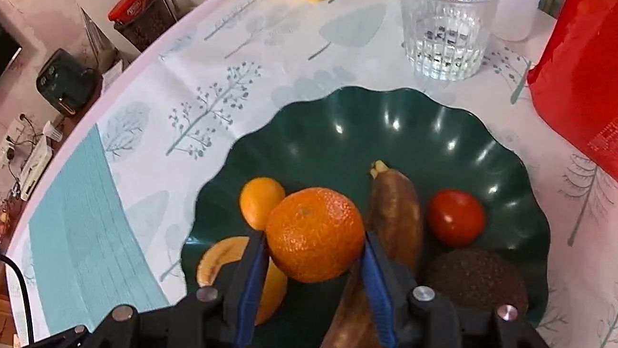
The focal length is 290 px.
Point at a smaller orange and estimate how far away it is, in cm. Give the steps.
Location: (263, 194)
Edges: (246, 220), (272, 179)
Span in the image = √((272 − 246)² + (220 − 179)²) = 49 px
Physical span ≈ 3.2 cm
Depth = focal length × physical span ÷ span in the image = 290 × 3.2 ÷ 49 = 18.9 cm
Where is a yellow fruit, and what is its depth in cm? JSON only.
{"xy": [229, 250], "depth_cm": 14.9}
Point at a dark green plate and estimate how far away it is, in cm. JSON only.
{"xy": [326, 143], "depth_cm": 21.3}
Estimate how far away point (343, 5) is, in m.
0.30
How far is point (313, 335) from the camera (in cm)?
16.1
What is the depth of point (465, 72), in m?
0.22
